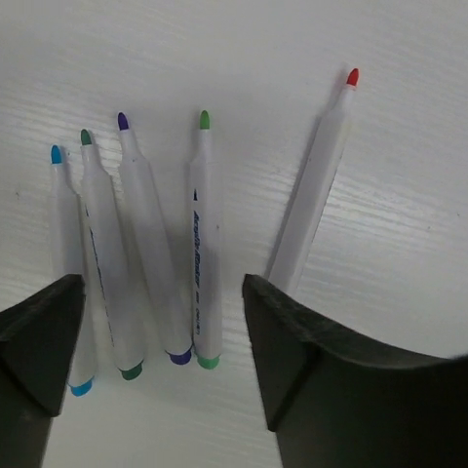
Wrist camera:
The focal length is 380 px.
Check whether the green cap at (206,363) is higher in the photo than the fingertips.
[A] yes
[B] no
B
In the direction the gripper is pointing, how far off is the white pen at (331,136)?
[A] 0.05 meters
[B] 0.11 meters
A
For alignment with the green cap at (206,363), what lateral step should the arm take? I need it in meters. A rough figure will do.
0.02 meters to the right
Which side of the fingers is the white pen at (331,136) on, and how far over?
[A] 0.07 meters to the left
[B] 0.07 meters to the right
B
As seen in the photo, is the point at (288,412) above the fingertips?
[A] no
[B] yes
A
